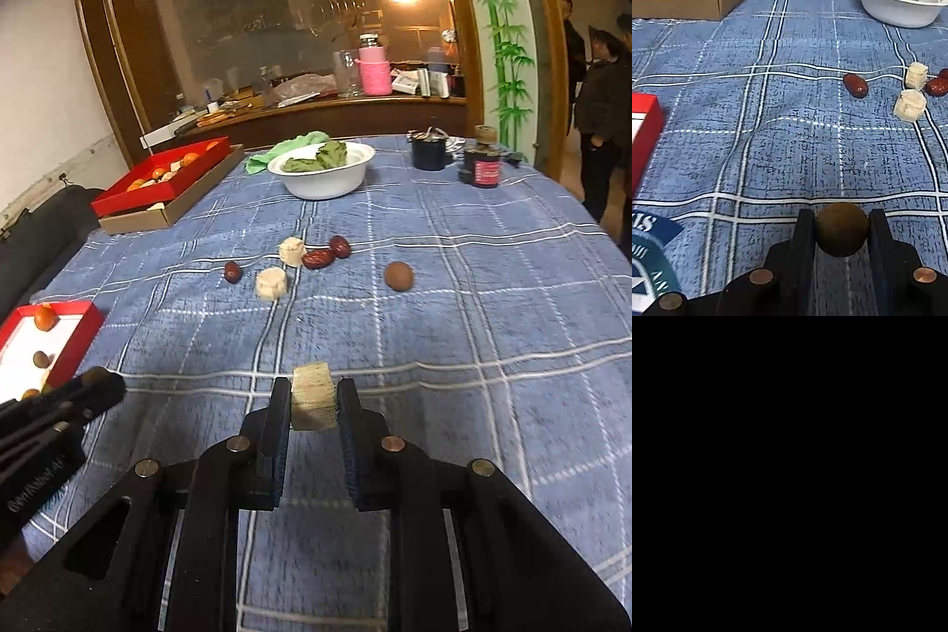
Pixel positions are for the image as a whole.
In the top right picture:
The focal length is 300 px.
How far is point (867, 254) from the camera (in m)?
0.17
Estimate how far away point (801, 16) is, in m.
0.39
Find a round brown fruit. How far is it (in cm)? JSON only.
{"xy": [843, 229], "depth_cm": 10.9}
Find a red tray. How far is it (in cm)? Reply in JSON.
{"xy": [632, 164], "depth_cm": 18.3}
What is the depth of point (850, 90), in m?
0.28
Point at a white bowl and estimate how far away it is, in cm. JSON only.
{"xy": [903, 6], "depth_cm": 35.4}
